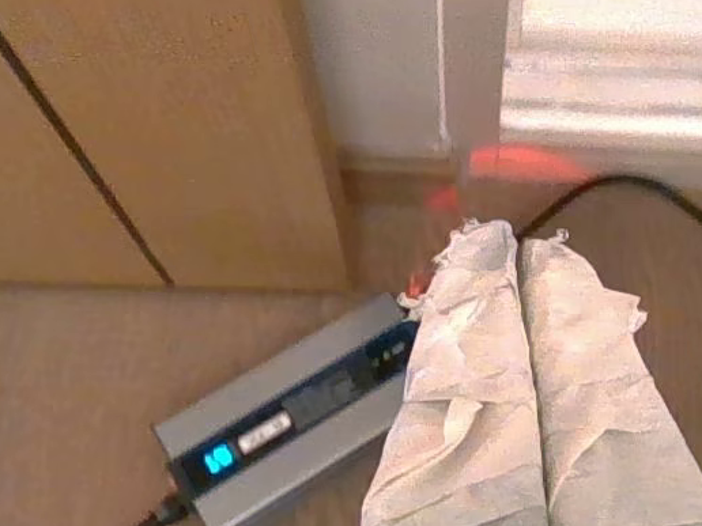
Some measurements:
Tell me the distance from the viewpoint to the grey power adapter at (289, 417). 69.6 cm
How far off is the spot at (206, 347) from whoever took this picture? 78.2 cm
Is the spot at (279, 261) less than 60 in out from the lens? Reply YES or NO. YES
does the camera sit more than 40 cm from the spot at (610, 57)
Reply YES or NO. YES
